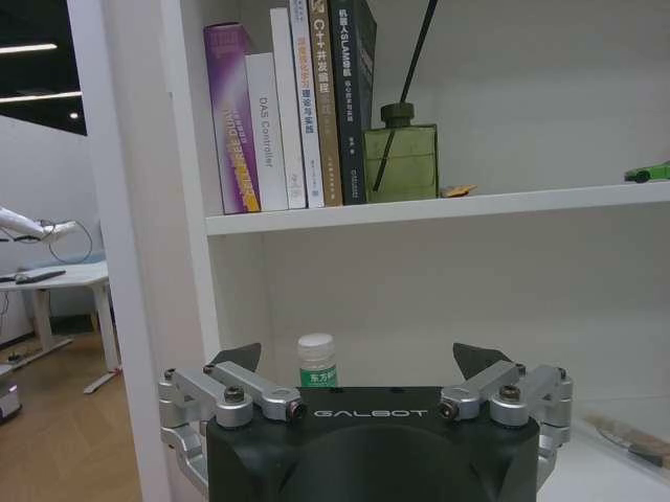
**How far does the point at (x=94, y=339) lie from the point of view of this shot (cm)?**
Approx. 357.5 cm.

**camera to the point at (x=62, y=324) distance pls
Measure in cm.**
Approx. 386.5 cm.

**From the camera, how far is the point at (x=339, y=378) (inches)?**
Approx. 26.6 in.

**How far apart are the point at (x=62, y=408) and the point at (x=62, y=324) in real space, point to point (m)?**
Approx. 1.787 m.

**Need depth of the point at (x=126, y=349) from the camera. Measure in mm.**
Approx. 686 mm.

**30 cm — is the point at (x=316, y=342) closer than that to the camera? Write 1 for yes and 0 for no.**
0

